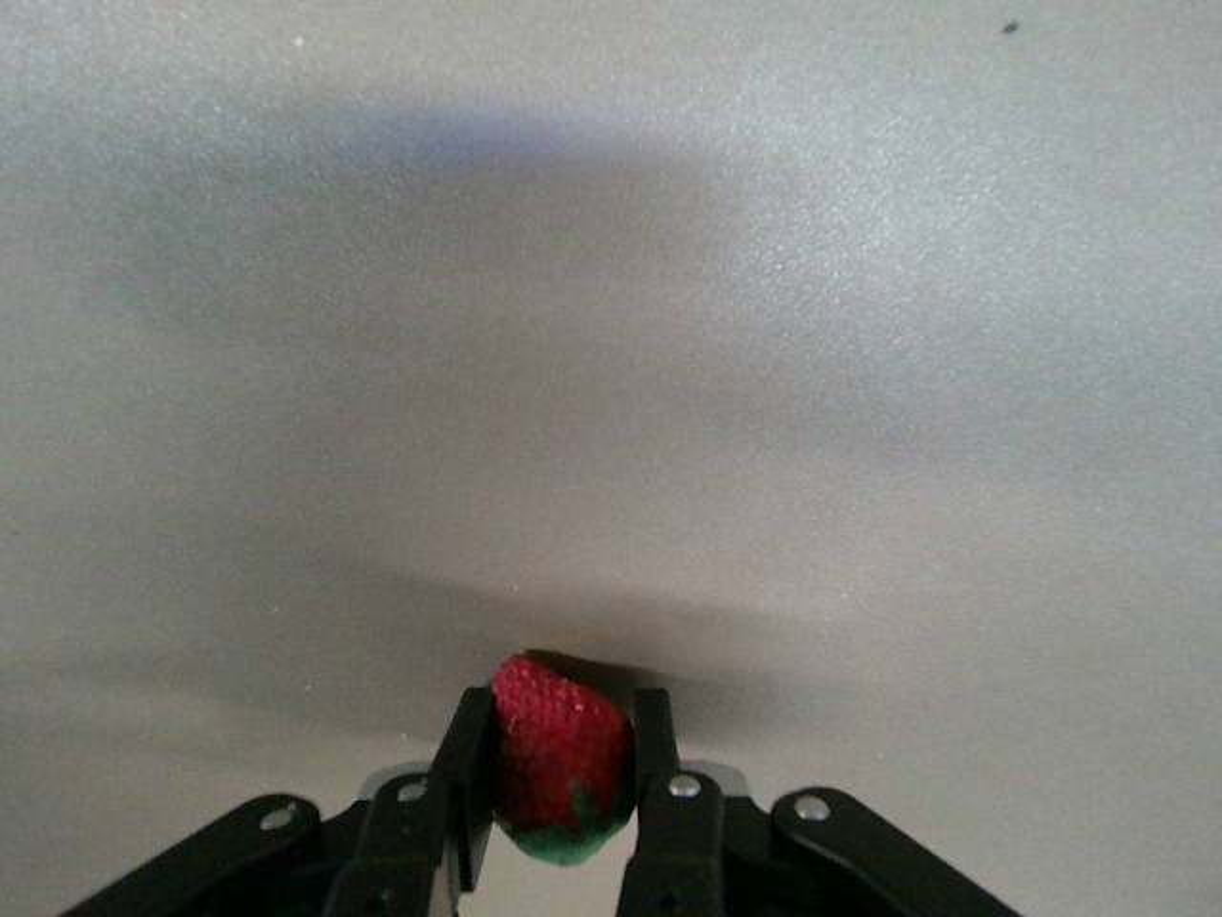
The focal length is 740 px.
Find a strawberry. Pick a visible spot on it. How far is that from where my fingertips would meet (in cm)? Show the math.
Where the fingertips would meet: at (567, 730), depth ≈ 16.4 cm
Strawberry: at (566, 740), depth ≈ 13.4 cm
Ahead = object depth − fingertip depth = 13.4 − 16.4 = -3.0 cm
Right of the fingertips ≈ 0.2 cm
Down from the fingertips ≈ -0.9 cm
Straight-line distance = √(ahead² + right² + down²) = √((-3.0)² + 0.2² + (-0.9)²) = 3.1 cm
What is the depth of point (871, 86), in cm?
12.0
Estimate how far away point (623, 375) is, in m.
0.14
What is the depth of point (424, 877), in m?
0.09
